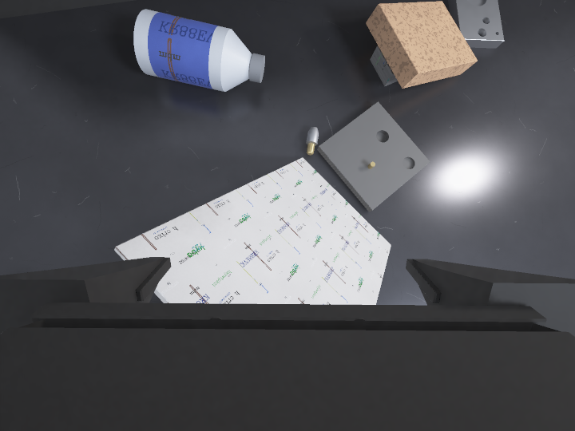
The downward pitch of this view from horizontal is 80°.
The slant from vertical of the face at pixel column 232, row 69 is 29°.
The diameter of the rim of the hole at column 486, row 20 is 1.1 centimeters.
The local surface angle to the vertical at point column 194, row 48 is 64°.
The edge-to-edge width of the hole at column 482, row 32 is 1.3 centimeters.
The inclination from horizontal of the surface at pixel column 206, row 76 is 71°.
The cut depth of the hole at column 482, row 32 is 0.8 centimeters.
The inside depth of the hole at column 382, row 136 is 0.7 centimeters.
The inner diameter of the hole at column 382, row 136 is 1.7 centimeters.
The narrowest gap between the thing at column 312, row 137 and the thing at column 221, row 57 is 8.1 centimeters.
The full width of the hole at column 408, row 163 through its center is 1.6 centimeters.
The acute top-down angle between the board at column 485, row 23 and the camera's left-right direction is 88°.
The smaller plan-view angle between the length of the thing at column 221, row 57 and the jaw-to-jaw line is 11°.
